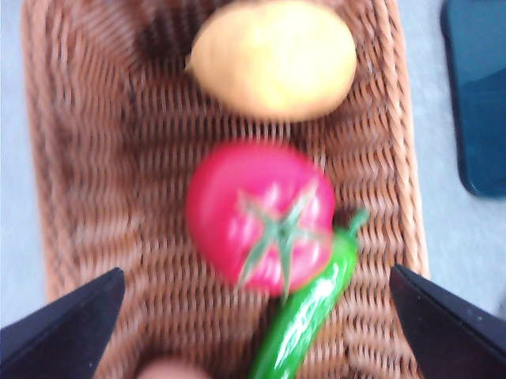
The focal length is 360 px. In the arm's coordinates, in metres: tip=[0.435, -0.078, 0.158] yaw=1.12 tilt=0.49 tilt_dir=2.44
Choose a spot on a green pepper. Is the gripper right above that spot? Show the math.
Green pepper: pixel (296, 325)
Going straight down, the gripper lands at: (247, 263)
Gap right in the picture ≈ 0.033 m
Gap up in the picture ≈ -0.042 m
Picture right, in the arm's axes = (cos(yaw), sin(yaw)) = (cos(1.12), sin(1.12)) = (0.436, 0.900)
Picture up, in the arm's axes = (-sin(yaw), cos(yaw)) = (-0.900, 0.436)
Move = gap right × picture right + gap up × picture up = 0.033 × (0.436, 0.900) + (-0.042) × (-0.900, 0.436) = (0.052, 0.011) m
New position = tip + move = (0.435, -0.078) + (0.052, 0.011) = (0.487, -0.067) m
Distance to move = √(0.052² + 0.011²) = 0.053 m
Lined up (within 0.02 m)? 0.053 ≥ 0.02, so no
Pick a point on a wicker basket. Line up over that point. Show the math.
Wicker basket: pixel (125, 126)
Going straight down, the gripper lands at: (247, 263)
Gap right in the picture ≈ -0.073 m
Gap up in the picture ≈ 0.081 m
Picture right, in the arm's axes = (cos(yaw), sin(yaw)) = (cos(1.12), sin(1.12)) = (0.436, 0.900)
Picture up, in the arm's axes = (-sin(yaw), cos(yaw)) = (-0.900, 0.436)
Move = gap right × picture right + gap up × picture up = -0.073 × (0.436, 0.900) + 0.081 × (-0.900, 0.436) = (-0.105, -0.030) m
New position = tip + move = (0.435, -0.078) + (-0.105, -0.030) = (0.330, -0.108) m
Distance to move = √((-0.105)² + (-0.030)²) = 0.109 m
Lined up already (within 0.02 m)? 0.109 ≥ 0.02, so no
